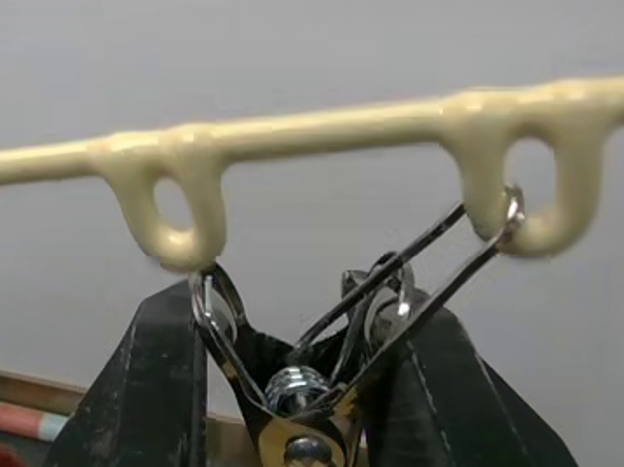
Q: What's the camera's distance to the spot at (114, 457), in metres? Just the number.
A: 0.064
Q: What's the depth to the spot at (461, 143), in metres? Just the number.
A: 0.064
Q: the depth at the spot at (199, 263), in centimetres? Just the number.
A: 7.1
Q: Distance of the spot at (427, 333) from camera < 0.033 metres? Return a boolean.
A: False
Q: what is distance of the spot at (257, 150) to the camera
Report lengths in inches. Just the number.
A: 2.6
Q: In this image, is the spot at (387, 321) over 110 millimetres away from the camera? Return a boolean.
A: False
